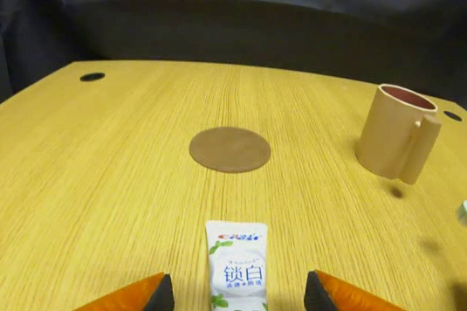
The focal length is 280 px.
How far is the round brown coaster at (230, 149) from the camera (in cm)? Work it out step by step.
Actual size ≈ 9.3 cm
Edges: (188, 149), (271, 149)
Apparent size = 271 − 188 = 83 px
Depth = focal length × actual size ÷ apparent size = 280 × 9.3 ÷ 83 = 31.4 cm
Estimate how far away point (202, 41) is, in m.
0.541
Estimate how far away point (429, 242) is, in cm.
21.3
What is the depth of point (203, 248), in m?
0.198
